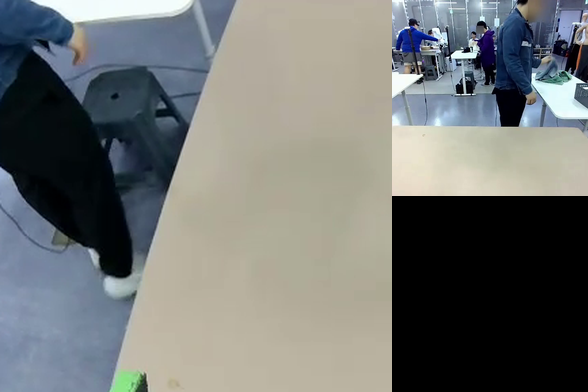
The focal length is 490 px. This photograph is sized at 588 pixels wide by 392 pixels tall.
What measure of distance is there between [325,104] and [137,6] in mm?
639

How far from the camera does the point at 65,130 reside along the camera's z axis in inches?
48.25

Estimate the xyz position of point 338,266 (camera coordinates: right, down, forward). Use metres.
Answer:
(0.223, 0.110, 0.745)

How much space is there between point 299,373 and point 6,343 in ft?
5.125

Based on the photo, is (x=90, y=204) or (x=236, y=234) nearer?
(x=236, y=234)

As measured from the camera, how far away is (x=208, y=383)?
707 mm

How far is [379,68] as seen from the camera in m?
0.935

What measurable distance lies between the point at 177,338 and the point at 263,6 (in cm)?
79.9

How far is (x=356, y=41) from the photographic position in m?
0.992

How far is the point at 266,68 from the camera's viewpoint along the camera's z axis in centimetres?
101.0

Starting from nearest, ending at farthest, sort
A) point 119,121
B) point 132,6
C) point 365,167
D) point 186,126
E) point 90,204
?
point 365,167 < point 132,6 < point 90,204 < point 119,121 < point 186,126

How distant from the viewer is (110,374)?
169.3 cm

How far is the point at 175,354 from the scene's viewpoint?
0.745 meters

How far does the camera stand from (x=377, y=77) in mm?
923

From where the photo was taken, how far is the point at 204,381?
0.710 meters

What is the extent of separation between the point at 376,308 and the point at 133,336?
391 millimetres

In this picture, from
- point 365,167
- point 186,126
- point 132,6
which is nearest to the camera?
point 365,167

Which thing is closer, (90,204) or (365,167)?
(365,167)

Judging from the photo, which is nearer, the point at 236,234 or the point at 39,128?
the point at 236,234

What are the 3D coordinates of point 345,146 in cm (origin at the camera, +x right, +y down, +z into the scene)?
(26.6, -9.1, 85.8)

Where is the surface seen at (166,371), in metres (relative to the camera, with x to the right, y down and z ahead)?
(-0.053, 0.270, 0.736)

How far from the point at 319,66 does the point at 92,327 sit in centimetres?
130.2

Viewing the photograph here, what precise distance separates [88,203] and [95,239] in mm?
179
